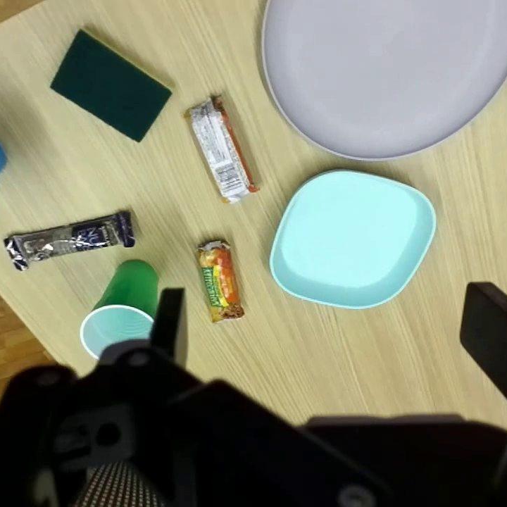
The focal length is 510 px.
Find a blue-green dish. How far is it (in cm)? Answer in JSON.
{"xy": [353, 236], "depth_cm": 65.3}
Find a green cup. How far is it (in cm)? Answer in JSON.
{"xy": [125, 295], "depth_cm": 58.8}
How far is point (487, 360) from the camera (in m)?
0.144
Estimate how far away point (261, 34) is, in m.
0.512
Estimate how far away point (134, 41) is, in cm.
53.3
